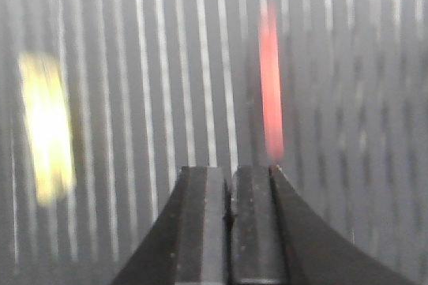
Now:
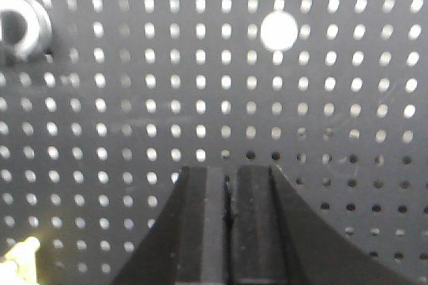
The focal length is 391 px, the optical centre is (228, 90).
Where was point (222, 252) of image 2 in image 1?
on the gripper
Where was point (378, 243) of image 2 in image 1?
[365, 117]
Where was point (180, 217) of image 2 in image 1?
on the gripper
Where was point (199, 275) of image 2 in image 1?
on the gripper
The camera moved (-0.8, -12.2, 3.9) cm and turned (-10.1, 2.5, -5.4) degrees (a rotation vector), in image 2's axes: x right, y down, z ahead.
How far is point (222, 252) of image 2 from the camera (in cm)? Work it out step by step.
Same point in image 1: it moves with the camera, so can't triangulate
Depth ~ 7.6 cm
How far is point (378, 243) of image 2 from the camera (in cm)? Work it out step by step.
Same point in image 1: (365, 117)
Lens distortion: small
With the camera's turn undone = (365, 117) rotated by (10.1, -2.5, 5.4) degrees = (346, 60)
Disparity in y = 60 - 243 = -183 px
Pixels from centre = 60 - 90 = -30 px
Depth = (focal length * move down - pixels from centre * move ahead) / disparity = (391 * (-12.2) - (-30) * 3.9) / (-183) = (-4770.2 - (-117)) / (-183) = -4653.2 / (-183) = 25.4 cm
